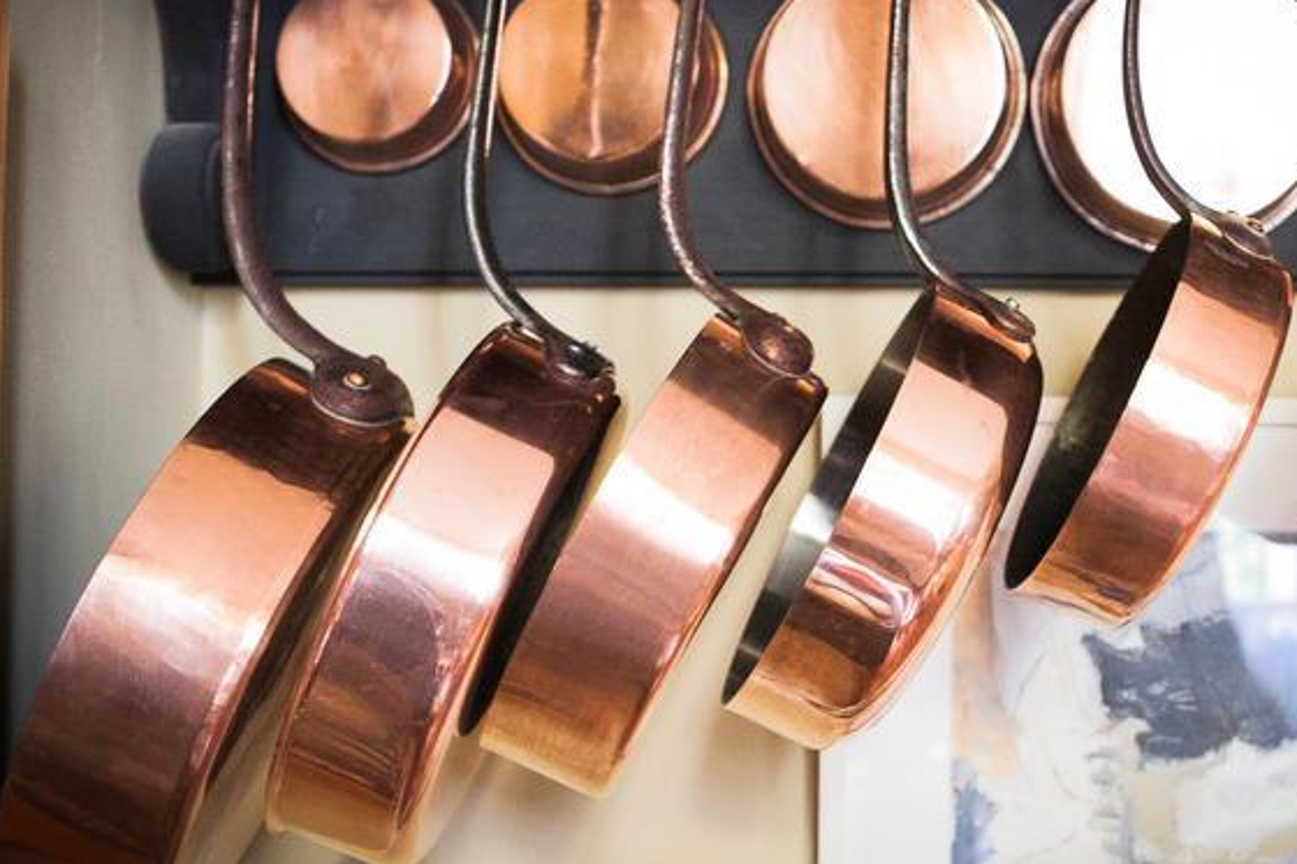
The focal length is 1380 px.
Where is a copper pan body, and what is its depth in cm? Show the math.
Pixel: (431, 603)
Opposite edges: (330, 844), (543, 353)
Apparent size = √((543 − 330)² + (844 − 353)²) = 535 px
True size ≈ 17.7 cm
Distance = focal length × true size / apparent size = 1380 × 17.7 / 535 = 45.7 cm
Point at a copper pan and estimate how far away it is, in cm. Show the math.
Pixel: (851, 96)
Opposite edges: (749, 112), (1022, 66)
Apparent size = √((1022 − 749)² + (112 − 66)²) = 277 px
True size ≈ 12.3 cm
Distance = focal length × true size / apparent size = 1380 × 12.3 / 277 = 61.3 cm
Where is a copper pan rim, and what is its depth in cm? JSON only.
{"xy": [1124, 177], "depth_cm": 61.1}
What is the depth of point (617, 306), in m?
0.625
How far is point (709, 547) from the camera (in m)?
0.465
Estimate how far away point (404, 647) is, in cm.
45.0
